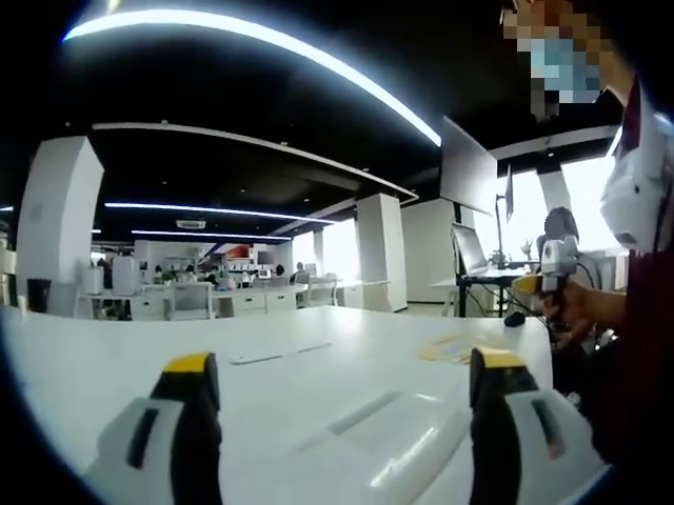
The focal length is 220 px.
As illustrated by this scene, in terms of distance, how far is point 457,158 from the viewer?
0.794 metres

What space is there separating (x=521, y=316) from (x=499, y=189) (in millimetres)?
4290

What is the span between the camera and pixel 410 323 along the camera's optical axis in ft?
2.513

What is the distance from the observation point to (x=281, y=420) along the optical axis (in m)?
0.237

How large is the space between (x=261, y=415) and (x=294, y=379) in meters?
0.135

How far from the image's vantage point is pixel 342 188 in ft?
16.207

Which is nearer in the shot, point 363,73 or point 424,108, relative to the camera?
point 363,73

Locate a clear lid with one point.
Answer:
(384,437)

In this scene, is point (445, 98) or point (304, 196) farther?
point (304, 196)

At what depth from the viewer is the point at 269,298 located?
2.510 metres

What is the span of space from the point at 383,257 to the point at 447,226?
1.671 meters

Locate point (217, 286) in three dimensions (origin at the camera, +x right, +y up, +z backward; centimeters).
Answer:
(-190.2, -54.2, -299.4)

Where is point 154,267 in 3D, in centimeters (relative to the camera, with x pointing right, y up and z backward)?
(-558.8, -48.7, -483.7)

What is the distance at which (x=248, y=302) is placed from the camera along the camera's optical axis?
232.6 cm

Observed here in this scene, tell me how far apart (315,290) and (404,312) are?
88.63 inches

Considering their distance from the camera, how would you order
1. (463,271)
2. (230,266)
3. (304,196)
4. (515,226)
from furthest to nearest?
(230,266) → (304,196) → (515,226) → (463,271)

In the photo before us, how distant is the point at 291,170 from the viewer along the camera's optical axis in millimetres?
3818

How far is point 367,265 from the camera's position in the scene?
4826mm
